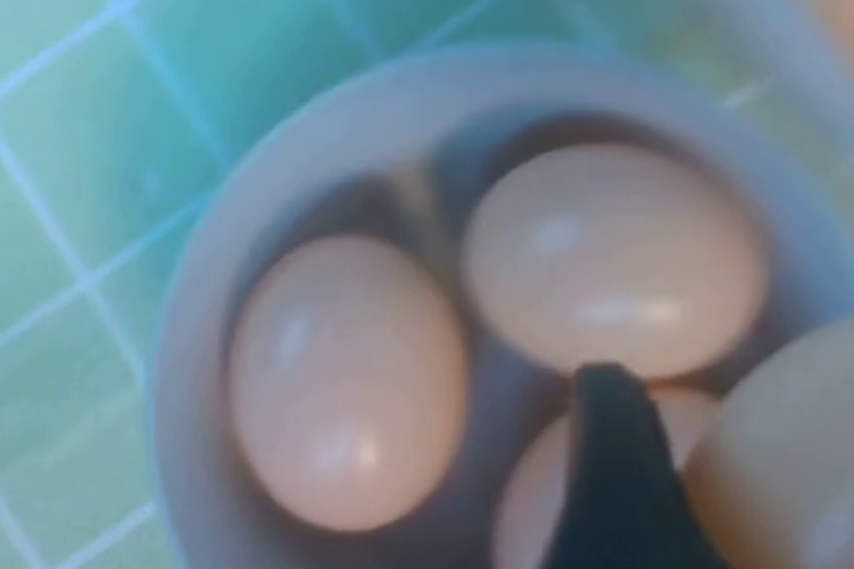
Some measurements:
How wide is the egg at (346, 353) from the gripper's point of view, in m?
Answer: ~0.043 metres
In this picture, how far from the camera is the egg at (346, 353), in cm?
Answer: ~20.0 centimetres
